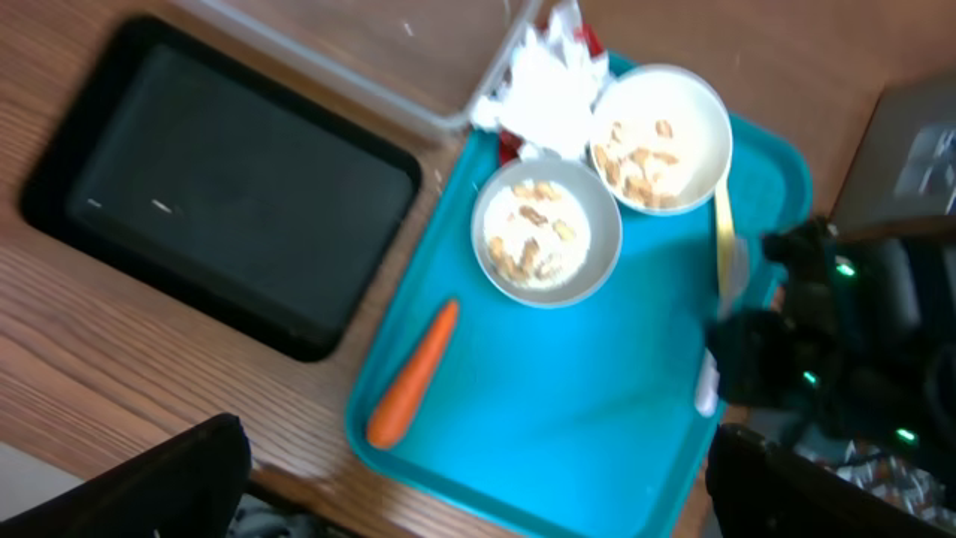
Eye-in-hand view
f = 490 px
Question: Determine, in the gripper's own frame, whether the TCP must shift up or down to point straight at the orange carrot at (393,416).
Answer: Shift down.

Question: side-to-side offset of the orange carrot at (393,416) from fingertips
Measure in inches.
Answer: That's 2.7 inches left.

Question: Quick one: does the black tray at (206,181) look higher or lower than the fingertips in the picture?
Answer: In the picture, the black tray at (206,181) appears higher than the fingertips.

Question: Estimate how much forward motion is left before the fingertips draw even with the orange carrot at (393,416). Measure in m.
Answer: I'd say 0.232 meters.

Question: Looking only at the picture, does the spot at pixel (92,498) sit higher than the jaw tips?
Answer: No.

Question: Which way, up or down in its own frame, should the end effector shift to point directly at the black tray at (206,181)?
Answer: It's down.

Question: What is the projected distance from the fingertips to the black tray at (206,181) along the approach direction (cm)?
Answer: 33.1 centimeters.

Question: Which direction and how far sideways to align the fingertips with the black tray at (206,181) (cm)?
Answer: It's 23.2 centimeters left.

